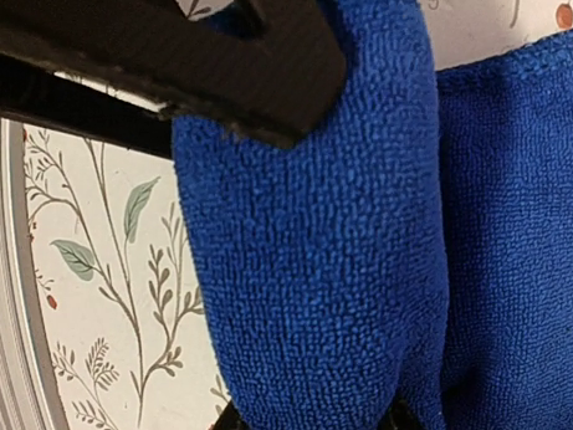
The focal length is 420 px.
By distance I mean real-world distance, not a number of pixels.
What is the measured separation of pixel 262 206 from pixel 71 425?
0.190 m

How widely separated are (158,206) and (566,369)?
14.1cm

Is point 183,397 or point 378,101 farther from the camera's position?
point 183,397

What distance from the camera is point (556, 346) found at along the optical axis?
3.67 inches

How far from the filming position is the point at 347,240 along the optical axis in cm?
7.0

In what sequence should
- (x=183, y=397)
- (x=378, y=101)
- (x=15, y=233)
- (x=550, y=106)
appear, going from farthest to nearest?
1. (x=15, y=233)
2. (x=183, y=397)
3. (x=550, y=106)
4. (x=378, y=101)

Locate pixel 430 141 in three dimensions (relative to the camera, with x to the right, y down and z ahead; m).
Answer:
(0.027, -0.014, 0.076)

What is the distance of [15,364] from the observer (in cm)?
20.1

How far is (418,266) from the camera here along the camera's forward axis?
76mm

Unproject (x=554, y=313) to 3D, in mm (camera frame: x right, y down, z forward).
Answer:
(70, 27, 94)

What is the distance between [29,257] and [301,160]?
183 millimetres

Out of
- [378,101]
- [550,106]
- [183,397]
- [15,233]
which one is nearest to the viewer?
[378,101]

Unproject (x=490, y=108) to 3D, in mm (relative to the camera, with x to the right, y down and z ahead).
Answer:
(54, -28, 101)

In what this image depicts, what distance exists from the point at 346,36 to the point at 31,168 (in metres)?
0.184

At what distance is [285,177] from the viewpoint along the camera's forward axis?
2.73 inches

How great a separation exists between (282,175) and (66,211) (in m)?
0.144

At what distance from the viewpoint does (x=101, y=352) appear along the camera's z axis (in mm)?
167

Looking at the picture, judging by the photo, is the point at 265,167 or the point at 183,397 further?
the point at 183,397

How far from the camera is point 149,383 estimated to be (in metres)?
0.155

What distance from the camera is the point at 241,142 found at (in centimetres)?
6.9

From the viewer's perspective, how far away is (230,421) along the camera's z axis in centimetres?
7.8
